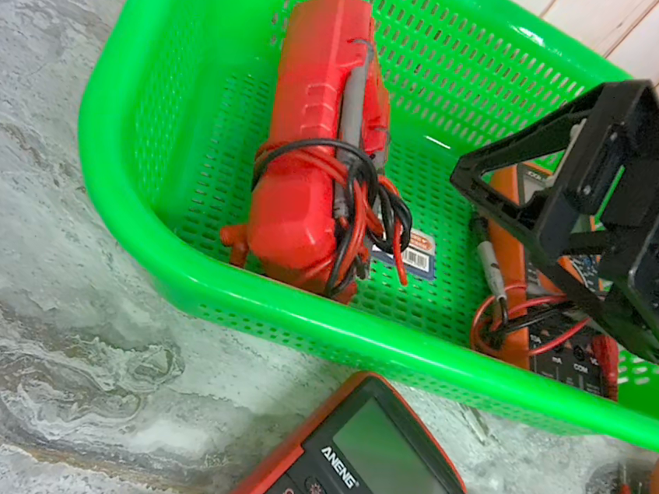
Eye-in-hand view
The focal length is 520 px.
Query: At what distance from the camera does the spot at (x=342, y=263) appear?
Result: Around 0.249 metres
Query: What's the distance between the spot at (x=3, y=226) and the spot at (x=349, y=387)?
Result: Around 0.191 metres
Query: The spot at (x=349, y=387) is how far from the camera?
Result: Around 0.269 metres
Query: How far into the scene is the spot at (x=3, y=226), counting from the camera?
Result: Around 0.259 metres
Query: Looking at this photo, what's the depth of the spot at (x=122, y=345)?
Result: Around 0.254 metres
